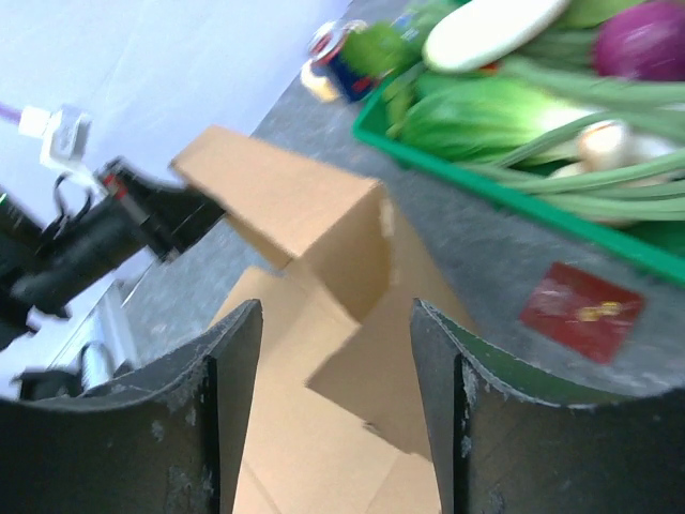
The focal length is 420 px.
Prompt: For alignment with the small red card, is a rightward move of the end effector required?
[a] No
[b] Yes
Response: b

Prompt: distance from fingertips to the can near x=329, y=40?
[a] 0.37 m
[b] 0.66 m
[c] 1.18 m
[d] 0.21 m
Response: a

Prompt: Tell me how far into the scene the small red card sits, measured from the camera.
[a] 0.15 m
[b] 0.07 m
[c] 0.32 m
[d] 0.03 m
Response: c

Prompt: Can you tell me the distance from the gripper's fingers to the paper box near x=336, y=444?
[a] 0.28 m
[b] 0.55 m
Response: a

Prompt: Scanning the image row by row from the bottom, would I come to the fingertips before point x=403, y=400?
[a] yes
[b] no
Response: b

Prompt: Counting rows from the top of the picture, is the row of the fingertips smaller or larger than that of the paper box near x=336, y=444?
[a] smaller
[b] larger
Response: a

